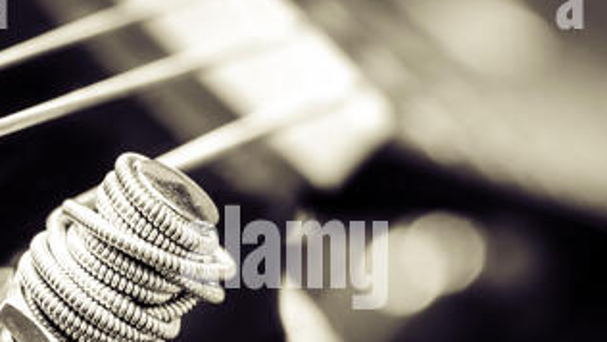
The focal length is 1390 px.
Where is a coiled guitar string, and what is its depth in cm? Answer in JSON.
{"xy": [121, 268], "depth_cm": 9.4}
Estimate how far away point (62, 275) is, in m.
0.09
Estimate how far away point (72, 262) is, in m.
0.10
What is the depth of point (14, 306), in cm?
9.5
